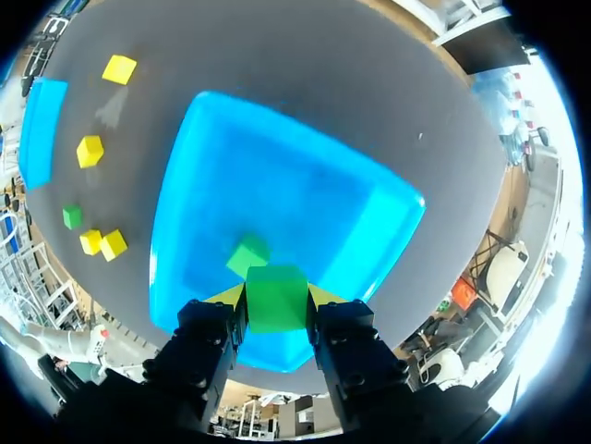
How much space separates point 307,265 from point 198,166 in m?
0.142

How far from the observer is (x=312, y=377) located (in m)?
0.293

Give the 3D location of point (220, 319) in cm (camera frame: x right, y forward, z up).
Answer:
(-2.5, 6.7, -4.1)

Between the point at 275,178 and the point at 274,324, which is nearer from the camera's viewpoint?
the point at 274,324

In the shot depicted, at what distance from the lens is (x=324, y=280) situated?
20.0 centimetres

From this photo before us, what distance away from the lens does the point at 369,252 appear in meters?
0.149

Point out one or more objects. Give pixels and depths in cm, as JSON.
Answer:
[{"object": "held green cube", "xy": [275, 299], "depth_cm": 9.2}]

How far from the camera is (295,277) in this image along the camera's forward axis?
9.9 cm

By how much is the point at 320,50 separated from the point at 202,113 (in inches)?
5.22

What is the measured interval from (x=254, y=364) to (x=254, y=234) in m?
0.143

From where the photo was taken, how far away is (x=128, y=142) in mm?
165

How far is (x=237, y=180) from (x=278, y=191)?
0.038 metres

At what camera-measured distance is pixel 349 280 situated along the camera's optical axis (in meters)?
0.160

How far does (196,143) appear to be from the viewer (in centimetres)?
12.0

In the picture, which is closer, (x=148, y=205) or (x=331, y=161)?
(x=331, y=161)

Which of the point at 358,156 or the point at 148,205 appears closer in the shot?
the point at 358,156

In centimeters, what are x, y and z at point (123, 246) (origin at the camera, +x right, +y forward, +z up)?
(-22.0, 19.8, -4.2)

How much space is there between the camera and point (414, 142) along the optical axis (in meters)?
0.159
